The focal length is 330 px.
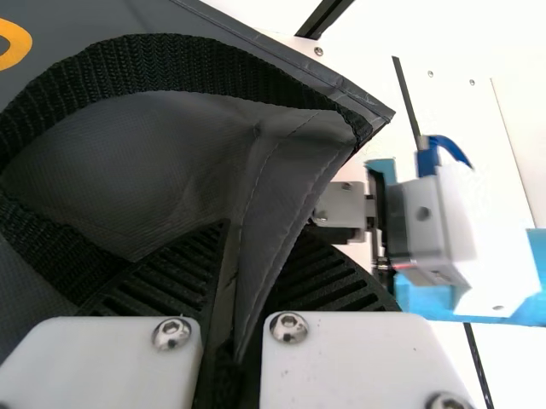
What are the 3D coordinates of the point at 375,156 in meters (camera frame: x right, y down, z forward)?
(0.147, -0.061, 0.477)

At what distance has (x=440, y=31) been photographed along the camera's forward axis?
50.8 centimetres

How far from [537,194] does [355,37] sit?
0.489 meters

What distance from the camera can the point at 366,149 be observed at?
1.542 feet

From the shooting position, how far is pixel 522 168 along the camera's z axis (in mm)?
666

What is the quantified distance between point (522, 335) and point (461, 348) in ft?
0.543

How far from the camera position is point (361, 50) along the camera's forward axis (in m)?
0.513

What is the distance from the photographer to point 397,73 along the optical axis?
547 mm

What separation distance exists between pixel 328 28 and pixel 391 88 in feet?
0.479

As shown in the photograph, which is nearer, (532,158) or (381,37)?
(381,37)

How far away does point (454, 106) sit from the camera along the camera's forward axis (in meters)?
0.610

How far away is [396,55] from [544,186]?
15.59 inches

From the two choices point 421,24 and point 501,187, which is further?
point 501,187

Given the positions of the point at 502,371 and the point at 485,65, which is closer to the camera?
the point at 502,371

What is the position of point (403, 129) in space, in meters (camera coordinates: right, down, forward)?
(0.204, -0.108, 0.519)

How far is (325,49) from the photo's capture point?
0.473 m

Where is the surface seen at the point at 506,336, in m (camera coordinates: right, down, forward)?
(0.372, 0.220, 0.525)

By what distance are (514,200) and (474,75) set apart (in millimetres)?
265

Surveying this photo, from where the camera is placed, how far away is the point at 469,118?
62.8cm

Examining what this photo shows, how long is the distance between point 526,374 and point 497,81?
564 mm

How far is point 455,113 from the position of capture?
60.7cm
